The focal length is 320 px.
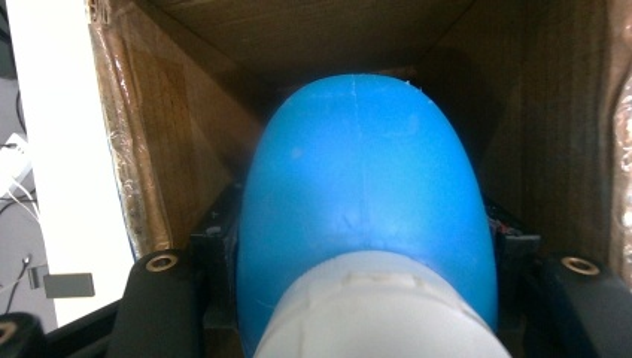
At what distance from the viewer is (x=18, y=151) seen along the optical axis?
0.942 metres

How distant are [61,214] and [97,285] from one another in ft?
0.223

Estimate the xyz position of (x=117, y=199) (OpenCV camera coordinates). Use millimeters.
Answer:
(-164, 16, 265)

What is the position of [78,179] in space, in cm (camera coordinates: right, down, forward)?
(-19.8, 0.0, 26.7)

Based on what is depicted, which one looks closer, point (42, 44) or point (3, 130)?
point (42, 44)

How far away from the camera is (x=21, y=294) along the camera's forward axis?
0.997m

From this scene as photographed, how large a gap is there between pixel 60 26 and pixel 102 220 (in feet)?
0.512

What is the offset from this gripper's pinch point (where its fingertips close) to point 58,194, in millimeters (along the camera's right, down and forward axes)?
(-226, 5, 157)

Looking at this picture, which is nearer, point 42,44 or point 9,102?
point 42,44

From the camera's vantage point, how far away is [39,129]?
0.869ft

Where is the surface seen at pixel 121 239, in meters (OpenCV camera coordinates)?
(-0.164, 0.050, 0.270)

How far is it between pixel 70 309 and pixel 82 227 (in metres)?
0.076

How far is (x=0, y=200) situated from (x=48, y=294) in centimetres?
99.2

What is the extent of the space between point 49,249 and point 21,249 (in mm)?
988

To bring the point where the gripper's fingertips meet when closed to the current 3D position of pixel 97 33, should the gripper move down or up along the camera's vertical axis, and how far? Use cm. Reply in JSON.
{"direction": "up", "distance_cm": 3.7}

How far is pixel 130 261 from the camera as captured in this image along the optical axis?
0.890ft

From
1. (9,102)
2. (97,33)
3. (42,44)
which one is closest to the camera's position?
(97,33)

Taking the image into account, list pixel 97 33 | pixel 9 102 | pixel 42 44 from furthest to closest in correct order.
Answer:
pixel 9 102
pixel 42 44
pixel 97 33

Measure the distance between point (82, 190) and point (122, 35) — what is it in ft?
0.831

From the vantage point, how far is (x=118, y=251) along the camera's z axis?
271 millimetres

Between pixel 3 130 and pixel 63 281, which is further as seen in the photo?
pixel 3 130

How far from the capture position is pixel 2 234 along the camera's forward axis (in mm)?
982

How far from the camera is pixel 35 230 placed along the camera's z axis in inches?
38.31

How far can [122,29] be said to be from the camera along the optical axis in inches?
2.74

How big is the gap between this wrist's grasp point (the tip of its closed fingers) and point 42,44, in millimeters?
291

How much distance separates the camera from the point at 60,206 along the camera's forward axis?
0.271 metres
